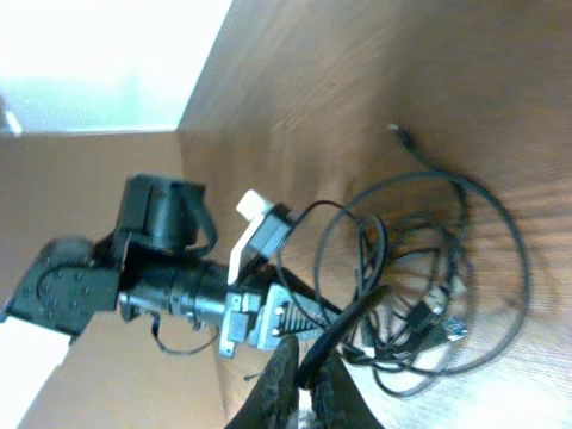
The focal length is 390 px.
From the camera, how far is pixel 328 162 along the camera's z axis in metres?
0.40

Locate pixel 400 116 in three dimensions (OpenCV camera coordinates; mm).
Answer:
(90, -77, 297)

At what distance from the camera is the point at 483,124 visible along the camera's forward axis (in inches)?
9.14

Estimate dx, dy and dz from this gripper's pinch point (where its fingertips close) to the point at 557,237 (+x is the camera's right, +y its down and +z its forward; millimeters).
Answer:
(142, -22, 106)

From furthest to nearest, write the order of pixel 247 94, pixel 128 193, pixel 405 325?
pixel 247 94 → pixel 128 193 → pixel 405 325

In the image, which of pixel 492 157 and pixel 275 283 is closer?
pixel 492 157

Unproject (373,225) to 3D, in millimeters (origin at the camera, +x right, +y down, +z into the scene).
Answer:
(80, 10, 347)

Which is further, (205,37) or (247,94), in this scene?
(205,37)

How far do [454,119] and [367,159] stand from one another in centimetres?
9.9

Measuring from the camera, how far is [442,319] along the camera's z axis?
27.7 centimetres

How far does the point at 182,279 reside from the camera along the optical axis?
1.118 feet

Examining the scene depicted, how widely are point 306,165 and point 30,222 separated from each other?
31.21 inches

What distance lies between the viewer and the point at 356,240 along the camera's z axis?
37.3 cm

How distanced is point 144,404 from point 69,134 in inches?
27.21

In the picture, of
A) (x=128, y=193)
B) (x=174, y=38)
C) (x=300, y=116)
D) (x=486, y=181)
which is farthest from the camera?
(x=174, y=38)

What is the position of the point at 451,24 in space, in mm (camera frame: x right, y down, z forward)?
(108, -124, 244)

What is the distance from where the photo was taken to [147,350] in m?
0.98

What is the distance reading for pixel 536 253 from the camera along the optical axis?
212 mm

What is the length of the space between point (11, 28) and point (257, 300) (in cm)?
62.2

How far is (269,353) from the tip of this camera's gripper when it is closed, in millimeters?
573

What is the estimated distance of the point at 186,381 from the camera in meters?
1.00

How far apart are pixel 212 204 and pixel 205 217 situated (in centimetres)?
48.9

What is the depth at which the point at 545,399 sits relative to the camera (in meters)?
0.22

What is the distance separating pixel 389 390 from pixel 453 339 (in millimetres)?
111

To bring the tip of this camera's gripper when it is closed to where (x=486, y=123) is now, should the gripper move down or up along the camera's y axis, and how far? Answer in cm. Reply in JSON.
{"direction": "up", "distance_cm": 9.1}

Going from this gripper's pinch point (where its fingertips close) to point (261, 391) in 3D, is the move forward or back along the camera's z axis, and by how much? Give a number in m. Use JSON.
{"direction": "back", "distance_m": 0.029}

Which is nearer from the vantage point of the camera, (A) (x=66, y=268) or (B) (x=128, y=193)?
(A) (x=66, y=268)
